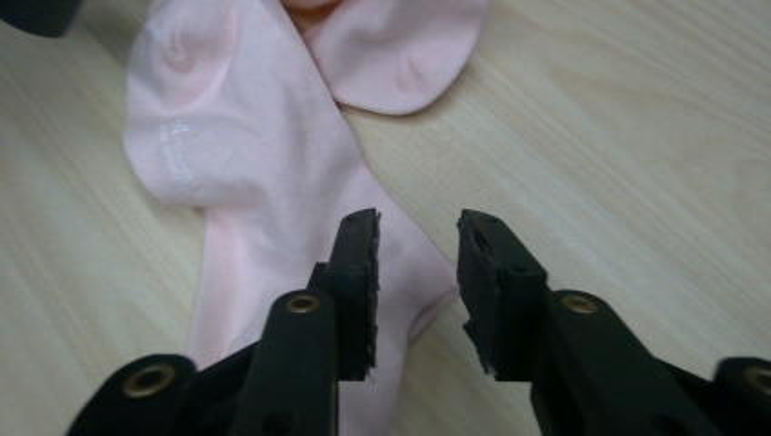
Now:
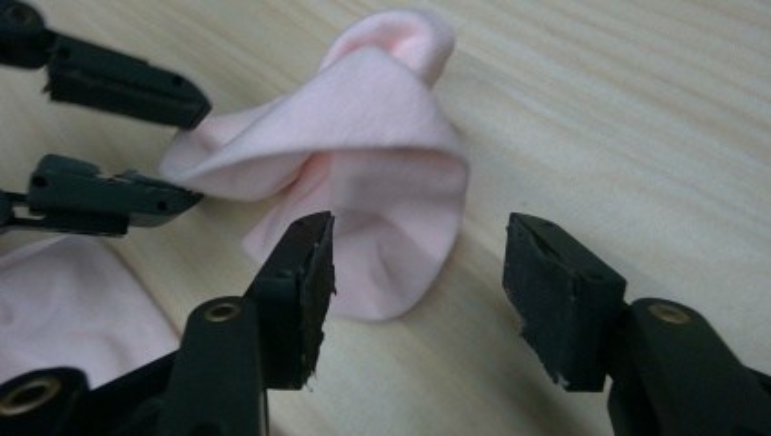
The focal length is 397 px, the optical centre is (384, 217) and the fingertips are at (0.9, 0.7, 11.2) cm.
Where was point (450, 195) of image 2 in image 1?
[479, 10]
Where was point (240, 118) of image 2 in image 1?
out of view
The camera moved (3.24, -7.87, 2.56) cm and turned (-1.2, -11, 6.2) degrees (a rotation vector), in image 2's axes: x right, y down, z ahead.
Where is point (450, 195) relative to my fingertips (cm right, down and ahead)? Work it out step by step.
Same point in image 1: (479, 10)
Lens distortion: small
Corrected for the turn = (479, 10) rotated by (1.2, 11, -6.2) degrees = (540, -28)
Parallax in y = -28 - 195 = -223 px
Pixels from centre = -28 - 217 = -245 px
Depth = (focal length × move down - pixels from centre × move ahead) / parallax = (397 × (-7.87) - (-245) × 2.56) / (-223) = (-3124.39 - (-627.2)) / (-223) = -2497.19 / (-223) = 11.2 cm
Right of the camera = (x - centre x) × depth / focal length = (450 - 384) × 11.2 / 397 = 1.9 cm
Down from the camera = (y - centre y) × depth / focal length = (195 - 217) × 11.2 / 397 = -0.6 cm
Offset = (right, down, depth) - fingertips = (1.9, -0.6, 11.2) - (0.9, 0.7, 11.2) = (1.0, -1.3, 0.0) cm
Between the fingers? maybe
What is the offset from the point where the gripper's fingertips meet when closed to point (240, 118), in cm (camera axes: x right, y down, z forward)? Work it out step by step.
Same point in image 1: out of view, so can't triangulate
Depth ≈ 12.0 cm
Right of the camera = (x - centre x) × depth / focal length = (240 - 384) × 12.0 / 397 = -4.4 cm
Down from the camera = (y - centre y) × depth / focal length = (118 - 217) × 12.0 / 397 = -3.0 cm
Offset = (right, down, depth) - fingertips = (-4.4, -3.0, 12.0) - (0.9, 0.7, 11.2) = (-5.3, -3.7, 0.8) cm
Between the fingers? no
